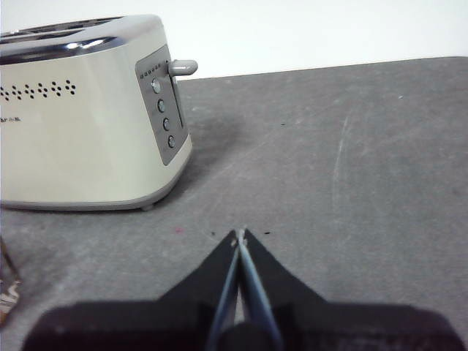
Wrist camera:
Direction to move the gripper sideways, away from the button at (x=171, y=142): right.
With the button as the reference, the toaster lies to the left in the picture.
